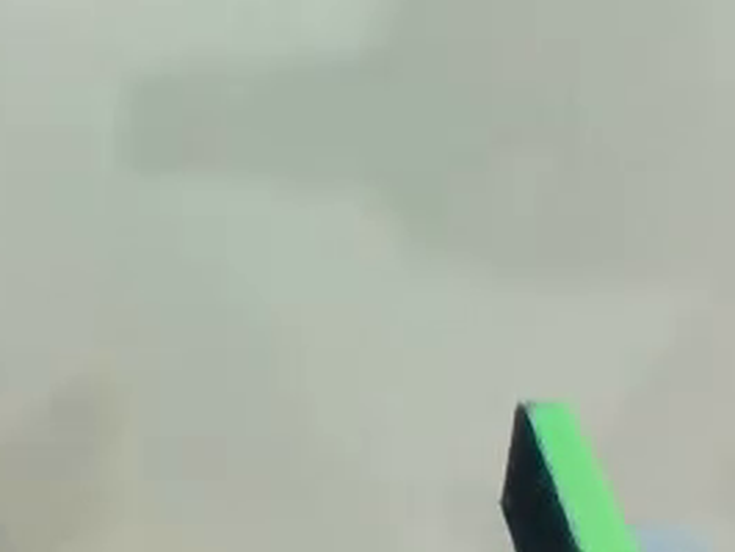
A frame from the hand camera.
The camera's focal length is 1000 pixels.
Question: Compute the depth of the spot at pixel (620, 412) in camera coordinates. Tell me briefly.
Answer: Close to 0.296 m.

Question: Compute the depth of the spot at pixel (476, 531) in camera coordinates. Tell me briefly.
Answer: Close to 0.314 m.

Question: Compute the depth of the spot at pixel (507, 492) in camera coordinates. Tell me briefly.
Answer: Close to 0.143 m.

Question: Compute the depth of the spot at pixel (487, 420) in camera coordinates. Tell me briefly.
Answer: Close to 0.297 m.

